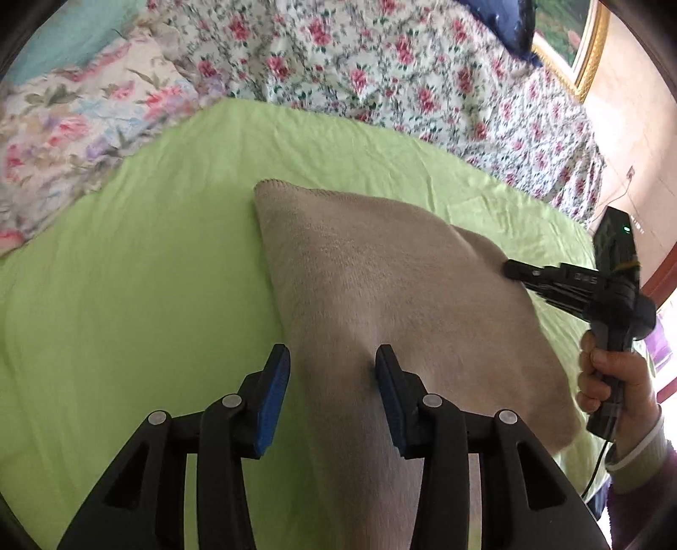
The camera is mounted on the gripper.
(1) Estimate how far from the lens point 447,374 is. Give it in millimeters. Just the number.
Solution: 149
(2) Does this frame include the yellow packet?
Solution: no
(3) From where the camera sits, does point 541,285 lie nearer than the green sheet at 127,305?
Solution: no
